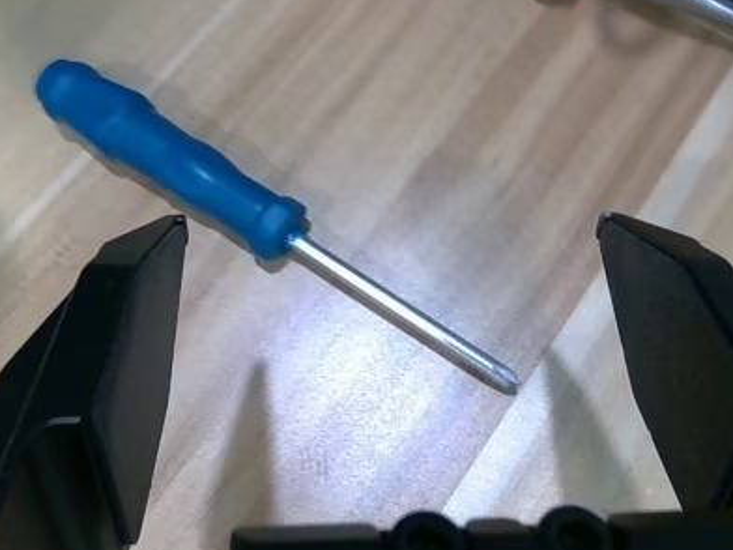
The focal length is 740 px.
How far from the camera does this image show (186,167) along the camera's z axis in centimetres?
20.6

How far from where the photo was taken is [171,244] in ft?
0.398

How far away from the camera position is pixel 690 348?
99 mm

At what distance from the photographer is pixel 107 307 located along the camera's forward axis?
0.097 metres

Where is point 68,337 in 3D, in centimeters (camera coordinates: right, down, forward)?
(-3.7, 0.8, 9.1)

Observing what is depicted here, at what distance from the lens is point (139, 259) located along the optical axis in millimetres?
108

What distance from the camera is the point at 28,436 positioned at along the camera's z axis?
7.7cm

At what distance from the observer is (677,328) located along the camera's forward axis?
0.103m

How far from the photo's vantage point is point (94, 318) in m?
0.094

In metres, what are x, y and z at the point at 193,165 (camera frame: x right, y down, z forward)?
(-0.049, -0.031, 0.207)

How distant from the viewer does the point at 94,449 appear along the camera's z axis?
0.083m

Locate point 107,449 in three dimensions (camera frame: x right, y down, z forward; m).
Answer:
(-0.029, 0.020, 0.085)
